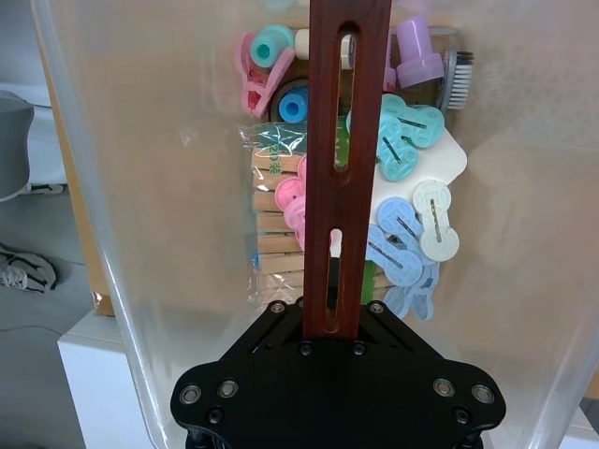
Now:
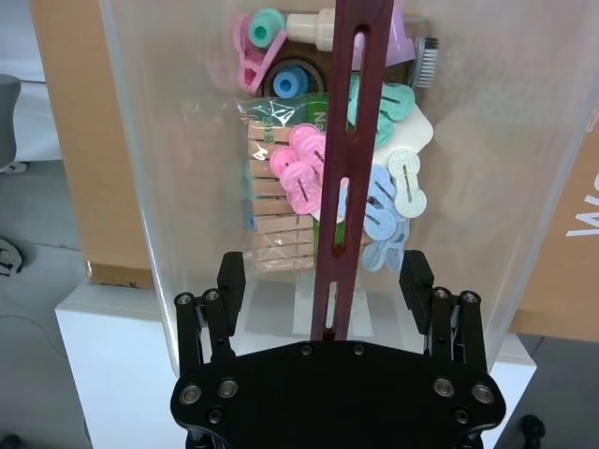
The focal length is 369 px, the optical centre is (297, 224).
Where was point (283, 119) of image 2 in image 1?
[290, 146]
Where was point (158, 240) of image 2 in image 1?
[127, 290]
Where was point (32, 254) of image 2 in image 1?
[66, 273]
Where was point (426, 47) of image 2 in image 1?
[458, 62]
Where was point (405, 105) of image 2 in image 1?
[433, 130]
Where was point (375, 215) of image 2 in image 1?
[397, 257]
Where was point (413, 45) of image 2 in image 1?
[441, 61]
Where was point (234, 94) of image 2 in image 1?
[237, 120]
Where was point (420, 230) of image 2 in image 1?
[452, 275]
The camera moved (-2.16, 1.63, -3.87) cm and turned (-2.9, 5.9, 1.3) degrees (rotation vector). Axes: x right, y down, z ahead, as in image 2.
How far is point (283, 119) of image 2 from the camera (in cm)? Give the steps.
Same point in image 1: (290, 146)
Lens distortion: small
With the camera's turn undone = (290, 146) rotated by (2.9, -5.9, -1.3) degrees = (249, 126)
Disparity in x = 249 - 283 = -34 px
Pixels from centre = 249 - 297 = -48 px
Depth = (focal length * move right - pixels from centre * move ahead) / disparity = (369 * (-2.16) - (-48) * (-3.87)) / (-34) = (-797.04 - 185.76) / (-34) = -982.8 / (-34) = 28.9 cm
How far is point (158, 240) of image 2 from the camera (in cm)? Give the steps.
Same point in image 1: (127, 290)
Lens distortion: small
With the camera's turn undone = (127, 290) rotated by (2.9, -5.9, -1.3) degrees = (82, 278)
Disparity in x = 82 - 158 = -76 px
Pixels from centre = 82 - 297 = -215 px
Depth = (focal length * move right - pixels from centre * move ahead) / disparity = (369 * (-2.16) - (-215) * (-3.87)) / (-76) = (-797.04 - 832.05) / (-76) = -1629.09 / (-76) = 21.4 cm
